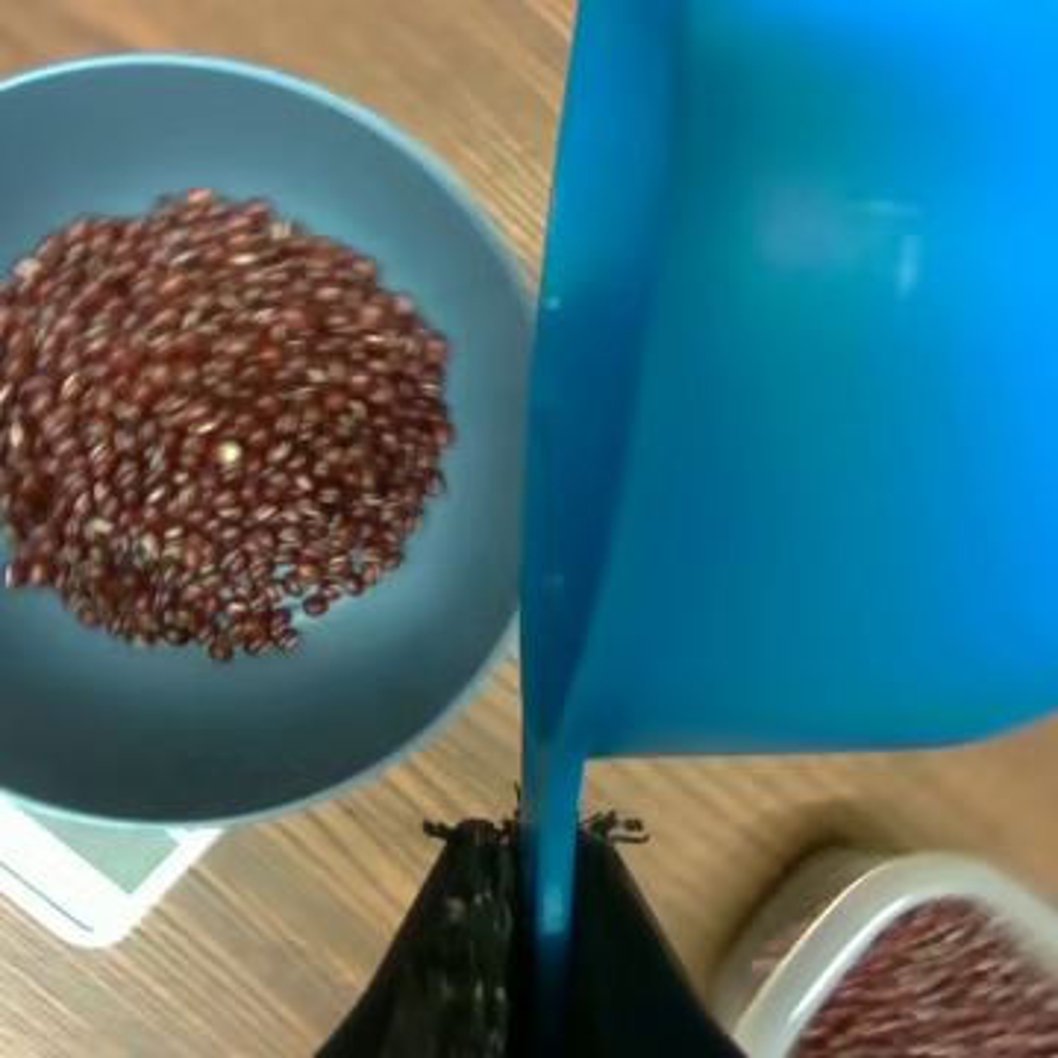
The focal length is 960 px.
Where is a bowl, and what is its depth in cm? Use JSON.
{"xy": [157, 736], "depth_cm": 23.3}
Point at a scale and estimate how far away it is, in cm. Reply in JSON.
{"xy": [83, 877], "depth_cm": 28.1}
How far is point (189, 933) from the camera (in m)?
0.304
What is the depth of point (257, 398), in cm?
25.3
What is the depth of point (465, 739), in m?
0.318
